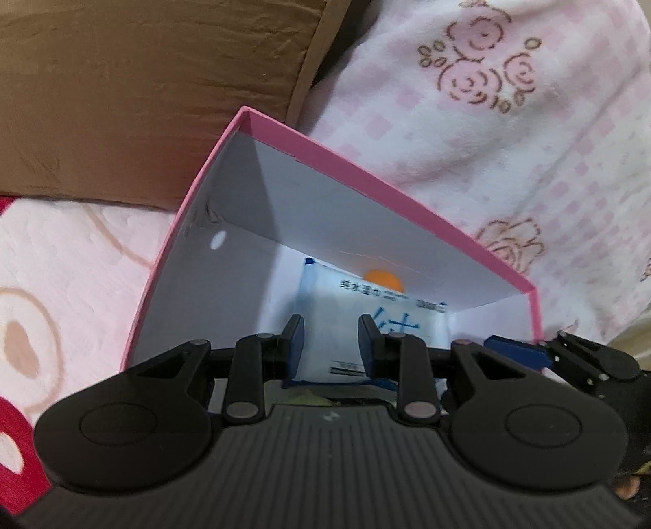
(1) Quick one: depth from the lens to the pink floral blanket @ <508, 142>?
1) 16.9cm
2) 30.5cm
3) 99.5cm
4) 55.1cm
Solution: 1)
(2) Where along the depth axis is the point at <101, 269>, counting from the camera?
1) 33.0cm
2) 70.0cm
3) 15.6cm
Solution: 3)
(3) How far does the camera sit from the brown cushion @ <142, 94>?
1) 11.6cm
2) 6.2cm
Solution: 1)
